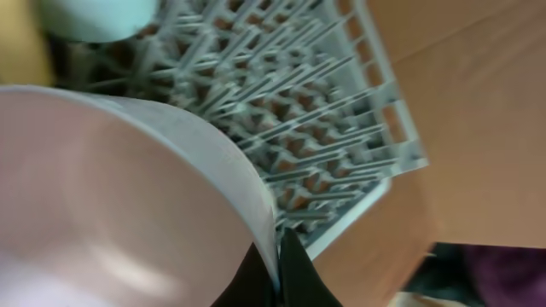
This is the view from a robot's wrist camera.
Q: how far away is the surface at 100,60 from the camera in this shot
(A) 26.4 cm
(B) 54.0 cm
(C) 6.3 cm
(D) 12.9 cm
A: A
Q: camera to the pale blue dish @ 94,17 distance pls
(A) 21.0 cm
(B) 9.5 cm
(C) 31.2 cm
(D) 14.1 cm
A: A
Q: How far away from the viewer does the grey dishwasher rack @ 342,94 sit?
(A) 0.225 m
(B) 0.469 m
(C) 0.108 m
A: B
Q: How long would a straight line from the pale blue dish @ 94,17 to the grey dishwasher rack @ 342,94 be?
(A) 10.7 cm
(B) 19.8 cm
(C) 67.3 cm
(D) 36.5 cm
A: D
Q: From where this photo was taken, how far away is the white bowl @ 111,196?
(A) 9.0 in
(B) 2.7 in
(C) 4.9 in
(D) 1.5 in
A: C
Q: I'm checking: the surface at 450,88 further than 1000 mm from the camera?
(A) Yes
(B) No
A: B
